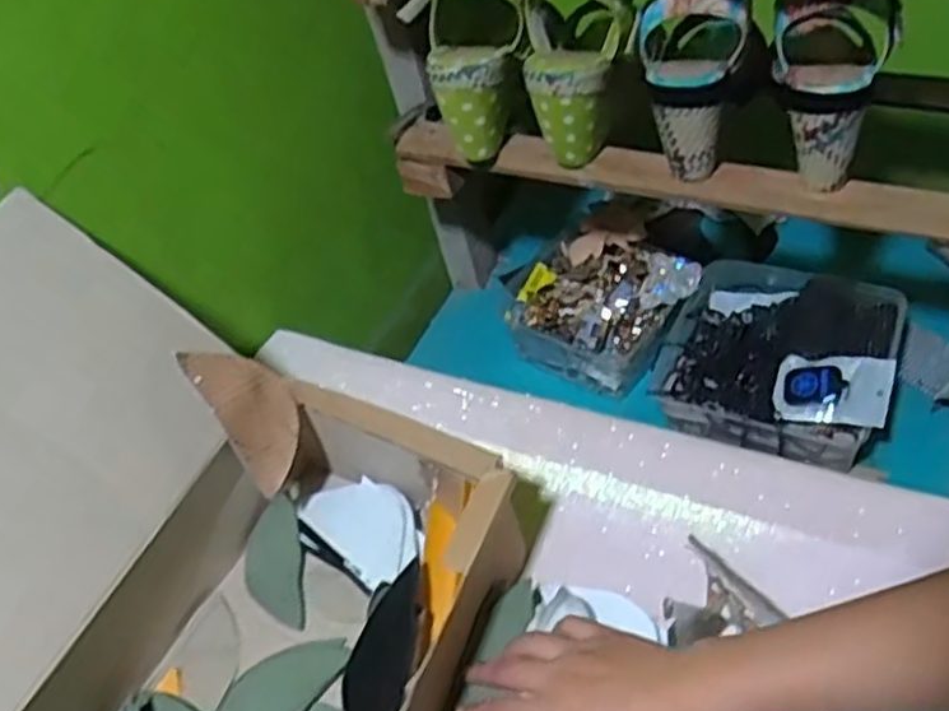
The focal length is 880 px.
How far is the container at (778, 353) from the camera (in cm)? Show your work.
Edges: (668, 330), (896, 388)
Real size ≈ 21.8 cm
Size in the image = √((896 − 668)² + (388 − 330)²) = 235 px
Depth = focal length × real size / size in the image = 880 × 21.8 / 235 = 81.6 cm
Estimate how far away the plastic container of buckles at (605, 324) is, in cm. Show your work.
Edges: (524, 279), (661, 337)
Real size ≈ 15.1 cm
Size in the image = √((661 − 524)² + (337 − 279)²) = 149 px
Depth = focal length × real size / size in the image = 880 × 15.1 / 149 = 89.2 cm
